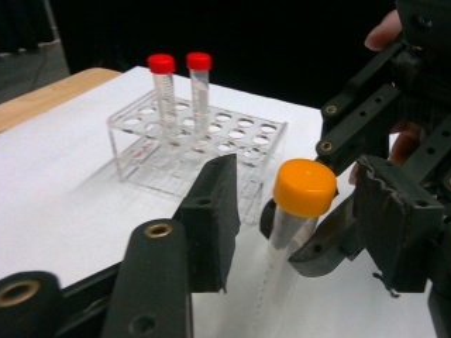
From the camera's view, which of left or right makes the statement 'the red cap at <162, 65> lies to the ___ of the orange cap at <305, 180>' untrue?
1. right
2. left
1. right
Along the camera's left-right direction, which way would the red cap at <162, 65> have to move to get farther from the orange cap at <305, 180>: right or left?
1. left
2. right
1. left
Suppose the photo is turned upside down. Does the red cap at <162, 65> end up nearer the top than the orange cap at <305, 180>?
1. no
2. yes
1. no
